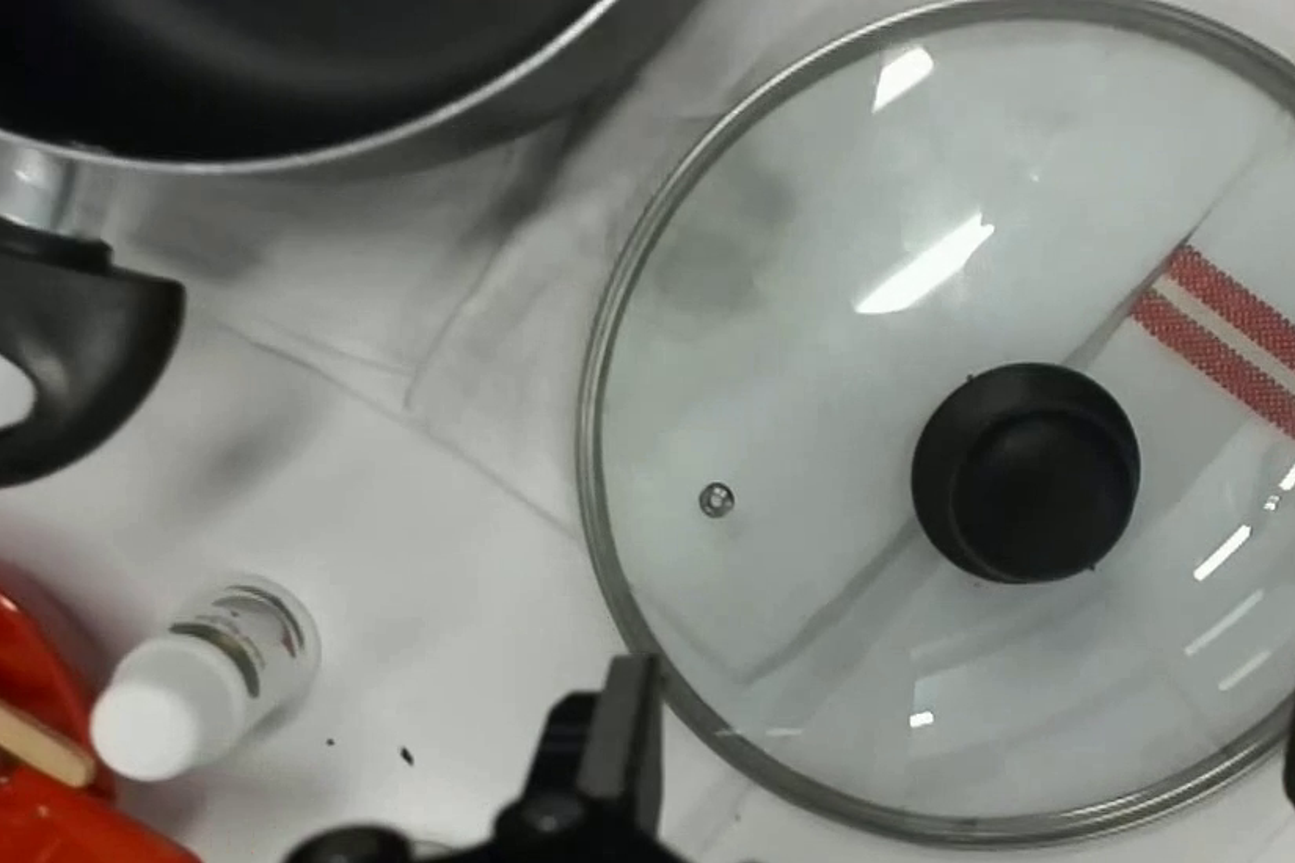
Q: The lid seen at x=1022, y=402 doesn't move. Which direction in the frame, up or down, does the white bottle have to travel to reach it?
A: Up.
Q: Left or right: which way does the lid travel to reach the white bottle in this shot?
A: Left.
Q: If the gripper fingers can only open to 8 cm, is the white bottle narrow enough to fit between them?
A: Yes.
